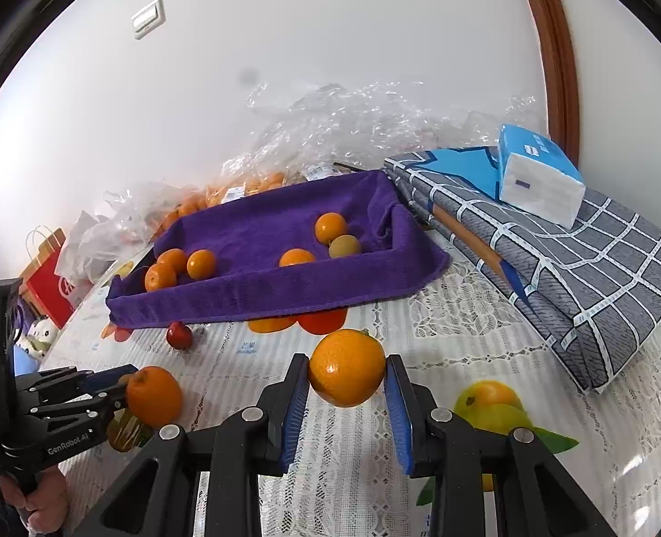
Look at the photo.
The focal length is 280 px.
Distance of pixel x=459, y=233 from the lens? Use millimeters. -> approx. 215 mm
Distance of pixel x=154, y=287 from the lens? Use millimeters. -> approx. 262 mm
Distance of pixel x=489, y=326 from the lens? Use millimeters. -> approx. 160 mm
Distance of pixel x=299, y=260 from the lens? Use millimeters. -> approx. 221 mm
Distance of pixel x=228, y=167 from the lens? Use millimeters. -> approx. 517 mm
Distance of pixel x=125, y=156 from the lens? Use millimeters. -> approx. 527 mm
